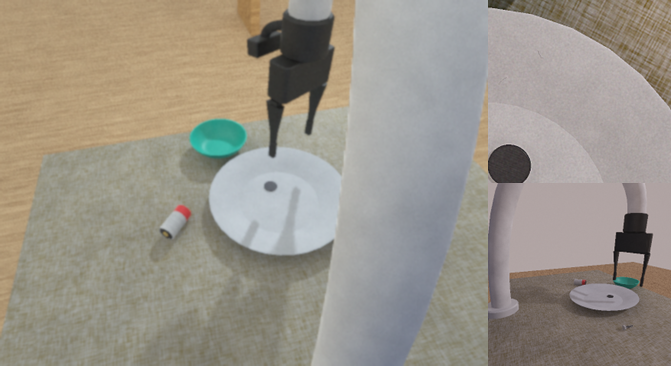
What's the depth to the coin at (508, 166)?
Maybe 8.1 inches.
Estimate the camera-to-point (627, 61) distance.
Roughly 7.8 inches.
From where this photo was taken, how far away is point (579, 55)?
It's 7.1 inches away.
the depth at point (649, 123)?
7.3 inches.
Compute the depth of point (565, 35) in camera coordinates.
Estimated at 7.0 inches.
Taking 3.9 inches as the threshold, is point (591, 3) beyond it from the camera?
yes
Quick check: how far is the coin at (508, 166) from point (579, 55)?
My estimate is 2.8 inches.
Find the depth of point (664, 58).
Looks like 7.8 inches.
